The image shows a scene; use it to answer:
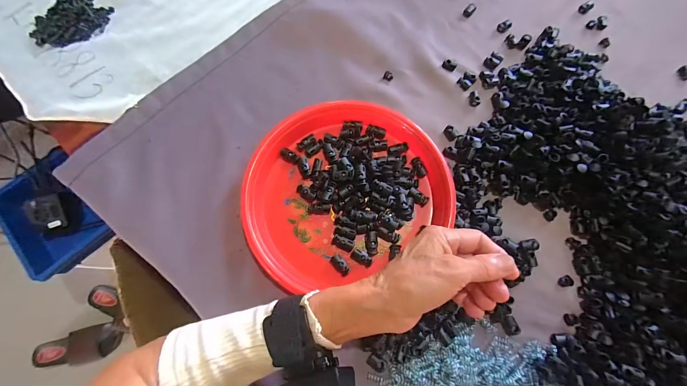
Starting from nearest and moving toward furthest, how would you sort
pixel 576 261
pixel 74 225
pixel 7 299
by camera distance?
pixel 576 261 → pixel 74 225 → pixel 7 299

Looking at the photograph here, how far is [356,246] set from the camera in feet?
1.21

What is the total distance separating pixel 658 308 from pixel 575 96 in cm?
26.5

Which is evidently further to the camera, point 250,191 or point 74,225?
point 74,225

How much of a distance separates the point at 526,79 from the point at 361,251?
344 mm

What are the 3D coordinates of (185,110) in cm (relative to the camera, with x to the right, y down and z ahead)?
(-22.6, -11.9, 42.8)

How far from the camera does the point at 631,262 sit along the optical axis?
13.48 inches

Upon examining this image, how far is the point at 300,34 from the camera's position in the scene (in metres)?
0.45

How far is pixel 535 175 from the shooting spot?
382mm

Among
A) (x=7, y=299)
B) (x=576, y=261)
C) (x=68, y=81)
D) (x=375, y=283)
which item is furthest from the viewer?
(x=7, y=299)

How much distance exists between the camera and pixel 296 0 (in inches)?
18.39

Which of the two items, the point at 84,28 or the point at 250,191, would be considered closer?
the point at 250,191

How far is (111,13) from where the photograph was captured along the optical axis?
48.4 cm

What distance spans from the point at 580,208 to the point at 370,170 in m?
0.27

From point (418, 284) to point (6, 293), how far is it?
5.229 ft

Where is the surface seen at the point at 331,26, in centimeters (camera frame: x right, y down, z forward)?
(-1.9, -25.7, 45.8)

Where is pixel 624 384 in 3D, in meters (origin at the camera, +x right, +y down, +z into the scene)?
(0.287, 0.195, 0.303)

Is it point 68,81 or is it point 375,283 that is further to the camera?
point 68,81

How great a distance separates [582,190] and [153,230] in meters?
0.54

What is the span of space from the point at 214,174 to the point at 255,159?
6.9 cm

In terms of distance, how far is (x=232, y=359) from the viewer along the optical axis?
0.746 feet

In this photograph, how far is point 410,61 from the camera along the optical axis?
449 millimetres

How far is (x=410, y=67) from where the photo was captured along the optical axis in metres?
0.45
